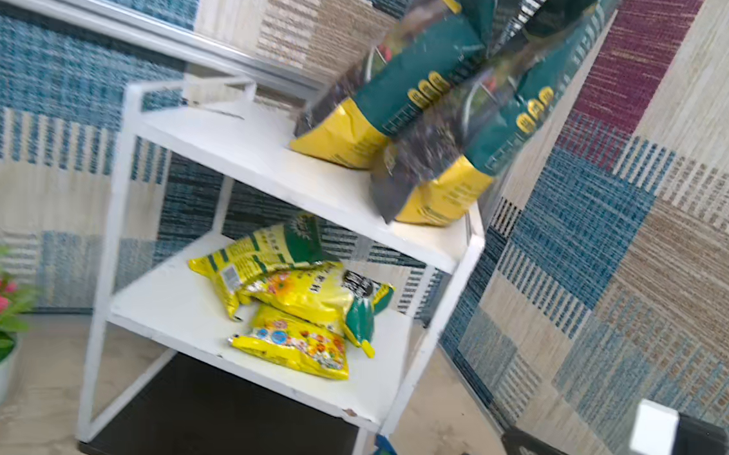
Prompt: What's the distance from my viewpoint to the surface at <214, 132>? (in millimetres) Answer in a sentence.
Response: Seen from the camera, the surface at <214, 132> lies at a depth of 396 mm.

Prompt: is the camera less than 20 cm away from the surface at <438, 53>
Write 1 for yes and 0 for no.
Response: 0

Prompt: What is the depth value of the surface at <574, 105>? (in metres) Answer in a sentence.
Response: The estimated depth of the surface at <574, 105> from the camera is 0.737 m.

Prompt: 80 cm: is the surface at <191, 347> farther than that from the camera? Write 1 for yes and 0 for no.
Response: 0

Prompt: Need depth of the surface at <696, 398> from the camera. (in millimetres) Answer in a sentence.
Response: The surface at <696, 398> appears at a camera distance of 498 mm.

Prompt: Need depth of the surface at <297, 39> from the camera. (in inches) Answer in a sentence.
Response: The distance from the camera to the surface at <297, 39> is 23.6 in.

